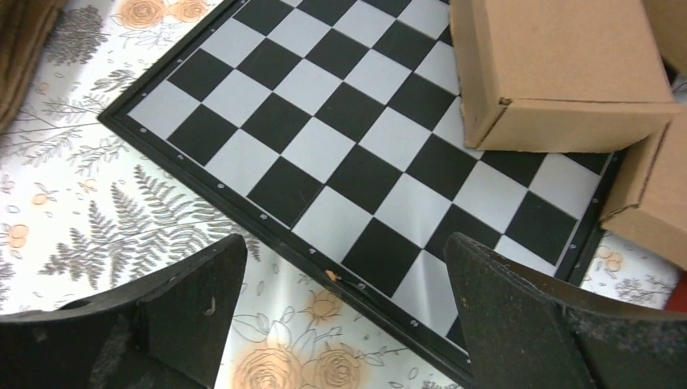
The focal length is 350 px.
Say whether the chessboard near [294, 109] is less than 7 centimeters from the pincer tips.
Nope.
From this vantage point, how far off is the paper box near [662, 19]? Report lengths in centimeters.
24.3 centimeters.
To grab the paper box near [662, 19], do I steer left or right?
For the paper box near [662, 19], it's right.
